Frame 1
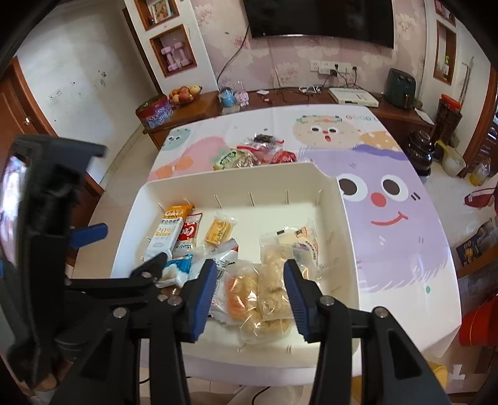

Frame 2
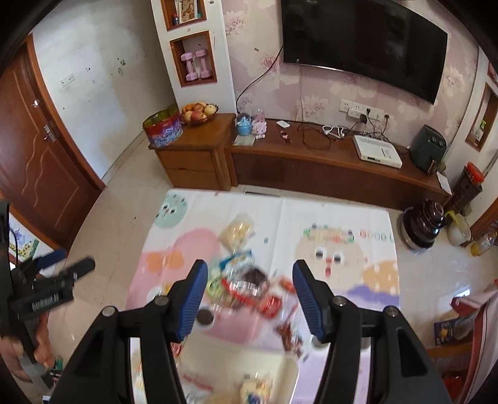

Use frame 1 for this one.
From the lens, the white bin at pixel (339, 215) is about 8.3 inches away.
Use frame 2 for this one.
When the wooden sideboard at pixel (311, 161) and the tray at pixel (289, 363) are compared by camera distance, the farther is the wooden sideboard.
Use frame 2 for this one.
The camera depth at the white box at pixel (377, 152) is 37.9 inches.
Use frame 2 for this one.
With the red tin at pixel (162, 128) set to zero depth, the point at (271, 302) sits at -23.5 inches.
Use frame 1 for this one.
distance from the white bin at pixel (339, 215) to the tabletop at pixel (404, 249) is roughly 6.1 inches
